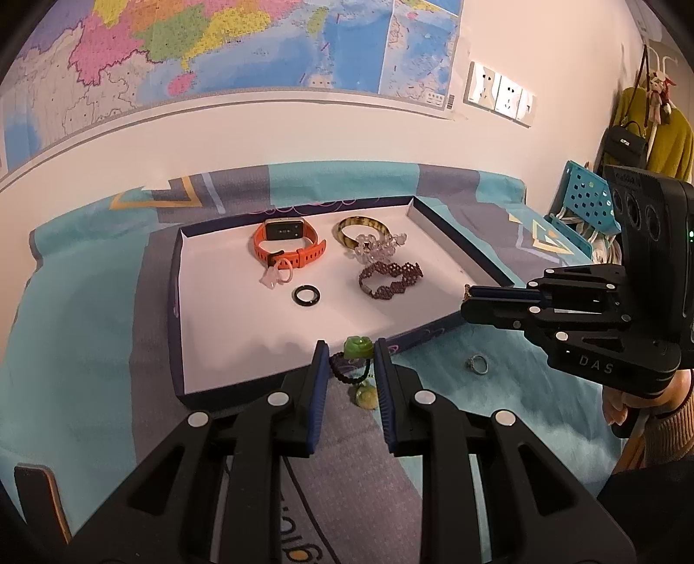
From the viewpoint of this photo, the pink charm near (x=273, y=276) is 0.228 meters away.
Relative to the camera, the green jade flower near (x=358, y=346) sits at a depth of 0.125 meters.
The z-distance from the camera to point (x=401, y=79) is 0.318 meters.
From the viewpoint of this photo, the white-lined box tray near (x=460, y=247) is 0.291 meters away.
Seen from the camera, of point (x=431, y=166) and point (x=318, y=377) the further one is point (x=431, y=166).
